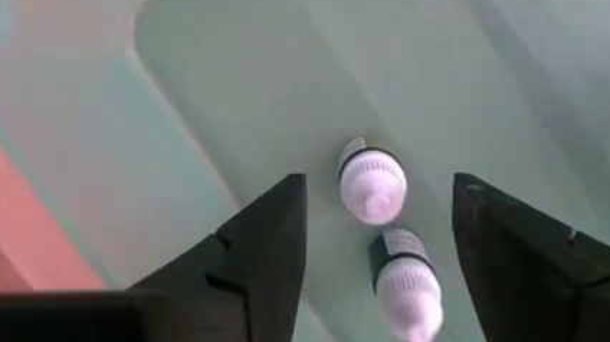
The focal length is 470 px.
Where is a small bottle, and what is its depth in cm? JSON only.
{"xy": [407, 289], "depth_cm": 12.4}
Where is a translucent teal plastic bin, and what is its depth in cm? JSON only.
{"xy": [512, 9], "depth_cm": 15.4}
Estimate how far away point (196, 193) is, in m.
0.160
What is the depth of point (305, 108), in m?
0.157
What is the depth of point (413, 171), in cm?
15.9
